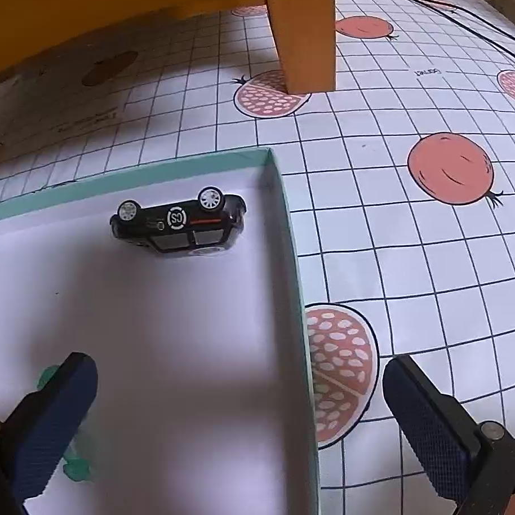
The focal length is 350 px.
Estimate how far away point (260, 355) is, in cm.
16.0
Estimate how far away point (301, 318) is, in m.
0.135
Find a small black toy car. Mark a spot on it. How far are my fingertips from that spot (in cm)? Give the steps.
Where the fingertips would meet: pixel (239, 349), depth ≈ 12.9 cm
Small black toy car: pixel (207, 221), depth ≈ 16.8 cm
Forward = object depth - fingertip depth = 16.8 - 12.9 = 3.9 cm
Right of the fingertips ≈ -1.5 cm
Down from the fingertips ≈ -5.2 cm
Straight-line distance = sqrt(forward^2 + right^2 + down^2) = sqrt(3.9^2 + (-1.5)^2 + (-5.2)^2) = 6.7 cm
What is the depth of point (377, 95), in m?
0.240
